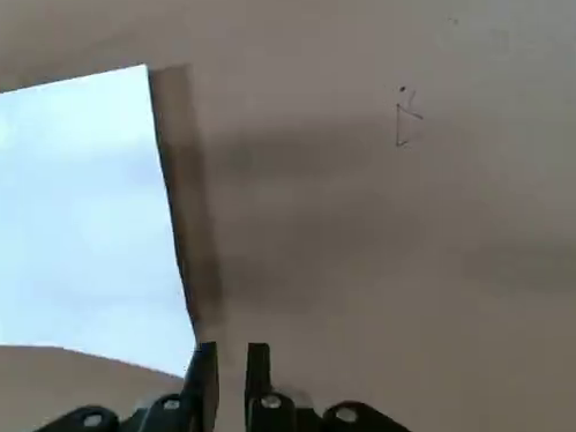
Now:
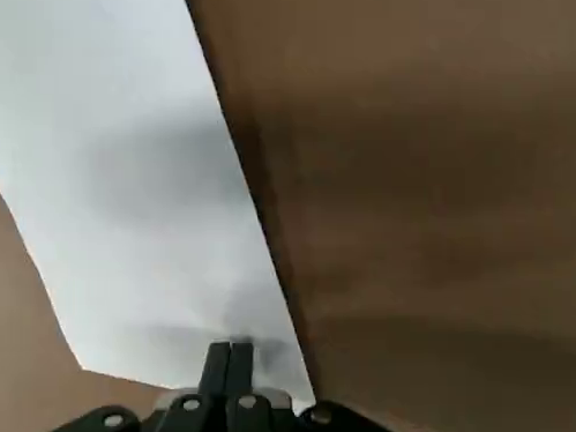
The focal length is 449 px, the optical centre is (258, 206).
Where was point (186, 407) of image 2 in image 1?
on the gripper
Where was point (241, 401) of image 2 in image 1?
on the gripper
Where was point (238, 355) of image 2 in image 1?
on the gripper
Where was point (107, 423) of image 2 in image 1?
on the gripper
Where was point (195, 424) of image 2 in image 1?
on the gripper
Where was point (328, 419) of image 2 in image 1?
on the gripper
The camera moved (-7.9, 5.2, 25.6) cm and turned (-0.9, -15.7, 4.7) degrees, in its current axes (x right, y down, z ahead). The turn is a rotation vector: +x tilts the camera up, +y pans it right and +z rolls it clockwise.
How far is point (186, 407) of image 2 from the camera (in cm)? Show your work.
Match in image 1: it moves with the camera, so can't triangulate
Estimated depth ≈ 10.7 cm
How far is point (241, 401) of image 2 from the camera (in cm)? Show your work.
Match in image 1: it moves with the camera, so can't triangulate
Estimated depth ≈ 10.9 cm
